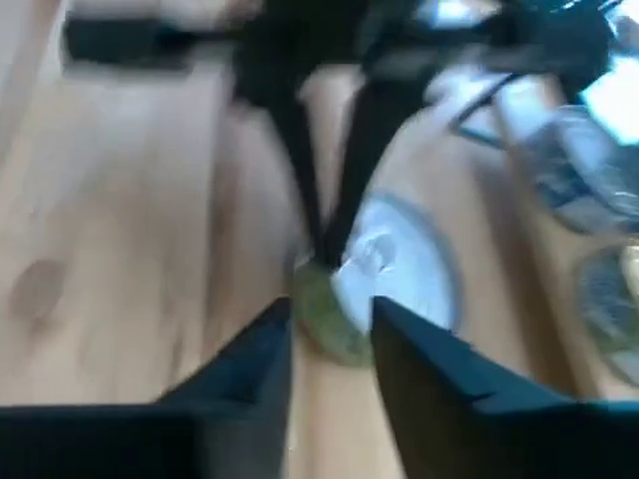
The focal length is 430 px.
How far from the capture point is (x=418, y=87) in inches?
5.77

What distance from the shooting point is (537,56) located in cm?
13.8

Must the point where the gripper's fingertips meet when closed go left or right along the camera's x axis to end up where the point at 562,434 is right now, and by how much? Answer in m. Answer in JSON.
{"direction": "right", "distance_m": 0.018}

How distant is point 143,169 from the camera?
0.676 ft

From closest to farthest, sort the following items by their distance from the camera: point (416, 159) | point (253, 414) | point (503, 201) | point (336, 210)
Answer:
1. point (253, 414)
2. point (336, 210)
3. point (416, 159)
4. point (503, 201)

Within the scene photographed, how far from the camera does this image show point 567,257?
278 millimetres

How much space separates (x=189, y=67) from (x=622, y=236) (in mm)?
310

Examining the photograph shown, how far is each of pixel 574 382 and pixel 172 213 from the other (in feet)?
0.92

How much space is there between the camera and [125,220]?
19.0 cm

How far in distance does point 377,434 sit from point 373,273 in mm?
77

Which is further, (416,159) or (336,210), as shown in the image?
(416,159)

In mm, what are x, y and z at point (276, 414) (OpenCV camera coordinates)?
(-7, 29, 70)

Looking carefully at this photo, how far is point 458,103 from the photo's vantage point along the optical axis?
0.39 meters

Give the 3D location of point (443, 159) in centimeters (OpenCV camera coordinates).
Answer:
(9.6, -6.3, 34.1)

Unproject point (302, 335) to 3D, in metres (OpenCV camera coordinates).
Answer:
(-0.008, 0.047, 0.211)

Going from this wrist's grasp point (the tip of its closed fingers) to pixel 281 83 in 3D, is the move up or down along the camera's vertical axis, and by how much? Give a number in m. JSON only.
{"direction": "up", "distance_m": 0.071}

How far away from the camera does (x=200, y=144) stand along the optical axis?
23.0cm

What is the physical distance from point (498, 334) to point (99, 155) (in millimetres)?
254

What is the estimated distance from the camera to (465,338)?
26.6 centimetres

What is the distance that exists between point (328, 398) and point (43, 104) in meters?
0.19

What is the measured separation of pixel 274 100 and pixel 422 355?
0.333ft

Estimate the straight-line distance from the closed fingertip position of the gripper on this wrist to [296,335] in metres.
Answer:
0.10

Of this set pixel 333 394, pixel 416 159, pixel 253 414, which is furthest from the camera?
pixel 416 159

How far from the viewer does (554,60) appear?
0.14 m

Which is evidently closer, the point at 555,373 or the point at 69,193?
the point at 69,193

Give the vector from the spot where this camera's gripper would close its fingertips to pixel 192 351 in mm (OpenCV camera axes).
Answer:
(-59, 29, 71)
